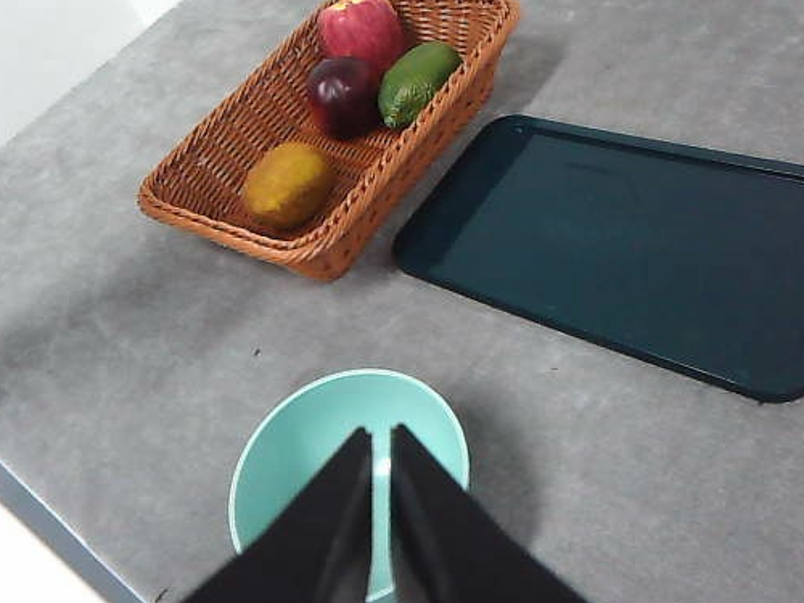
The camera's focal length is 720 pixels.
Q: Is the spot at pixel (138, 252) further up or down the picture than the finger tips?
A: up
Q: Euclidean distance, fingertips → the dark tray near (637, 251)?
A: 35.8cm
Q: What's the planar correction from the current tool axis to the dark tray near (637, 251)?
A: right: 15.8cm, then down: 7.4cm
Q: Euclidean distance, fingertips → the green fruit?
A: 44.6cm
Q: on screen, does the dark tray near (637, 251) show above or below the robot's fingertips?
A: above
